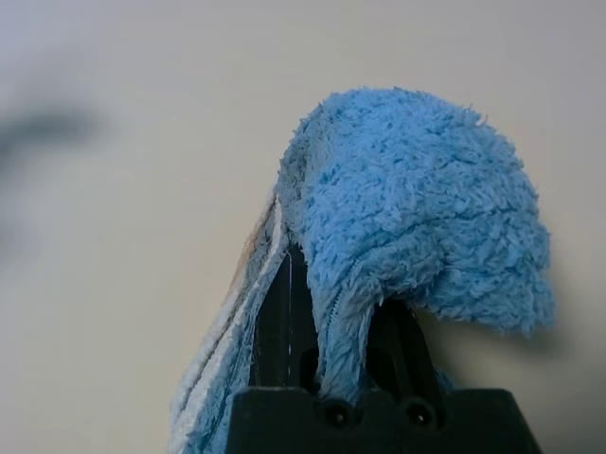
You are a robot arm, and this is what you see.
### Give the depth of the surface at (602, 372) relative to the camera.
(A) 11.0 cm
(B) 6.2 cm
(A)

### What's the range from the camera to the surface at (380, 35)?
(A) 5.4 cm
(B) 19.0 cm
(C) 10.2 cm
(B)

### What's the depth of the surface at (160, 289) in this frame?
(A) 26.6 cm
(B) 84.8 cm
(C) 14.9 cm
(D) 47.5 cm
(C)

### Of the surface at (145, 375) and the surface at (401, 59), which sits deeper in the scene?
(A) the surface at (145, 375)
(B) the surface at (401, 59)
(B)

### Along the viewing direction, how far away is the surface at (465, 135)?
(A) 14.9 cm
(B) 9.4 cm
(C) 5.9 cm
(B)

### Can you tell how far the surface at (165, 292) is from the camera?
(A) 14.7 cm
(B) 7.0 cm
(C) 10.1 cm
(A)

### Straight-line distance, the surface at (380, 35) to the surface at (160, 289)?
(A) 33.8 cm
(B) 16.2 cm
(B)

